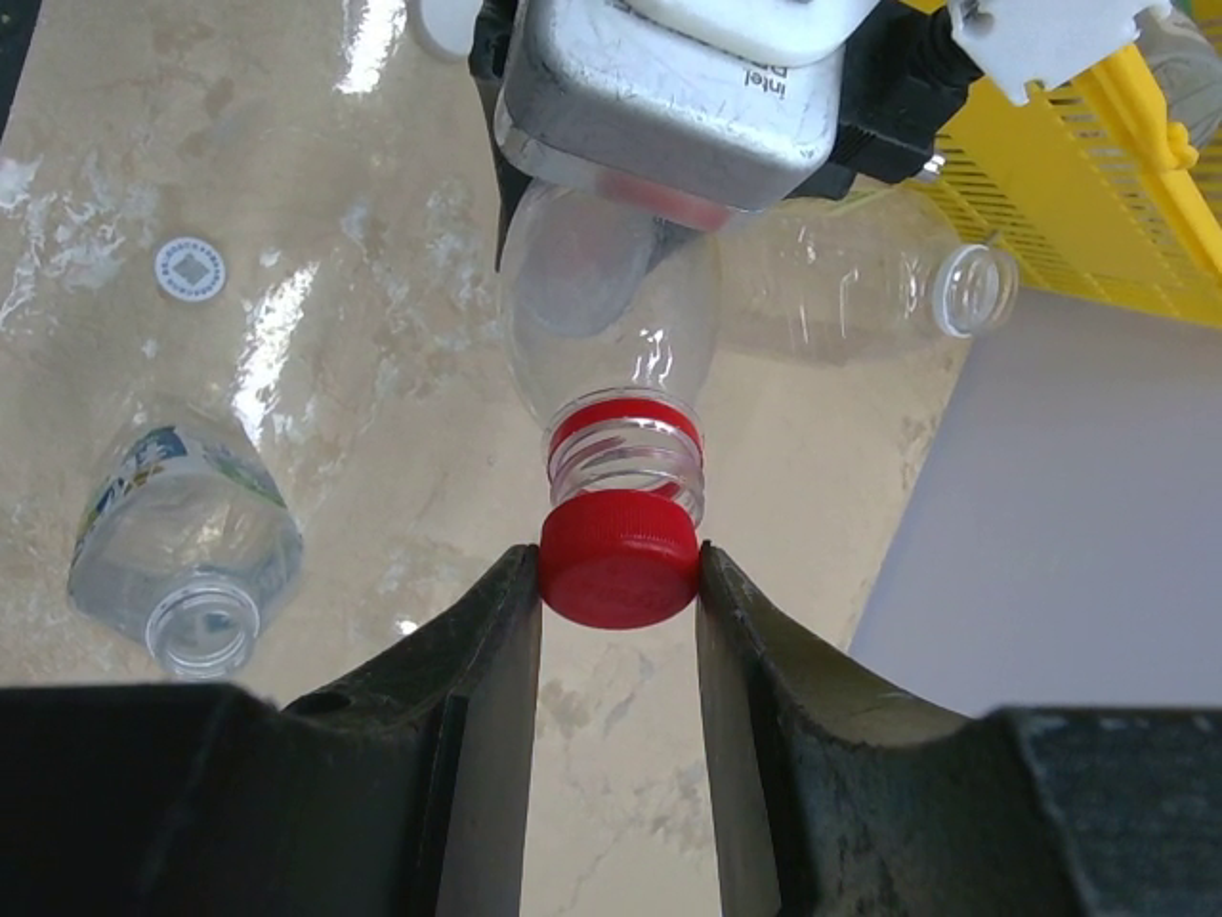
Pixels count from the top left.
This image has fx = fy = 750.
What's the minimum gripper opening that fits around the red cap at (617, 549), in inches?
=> ~1.1 in.
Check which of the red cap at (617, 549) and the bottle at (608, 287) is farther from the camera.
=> The bottle.
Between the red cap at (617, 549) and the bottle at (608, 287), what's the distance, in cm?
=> ~5.9 cm.
